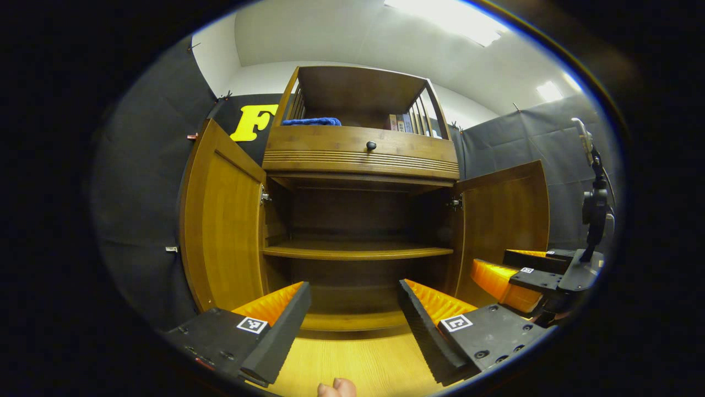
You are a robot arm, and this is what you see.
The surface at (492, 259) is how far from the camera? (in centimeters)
Its depth is about 27.6 cm.

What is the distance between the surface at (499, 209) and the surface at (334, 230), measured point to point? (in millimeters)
639 mm

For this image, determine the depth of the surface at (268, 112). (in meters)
I'd say 0.884 m.

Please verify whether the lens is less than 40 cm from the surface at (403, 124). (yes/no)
No.

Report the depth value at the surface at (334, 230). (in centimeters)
Depth: 76.5 cm.

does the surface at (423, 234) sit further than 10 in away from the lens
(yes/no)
Yes.

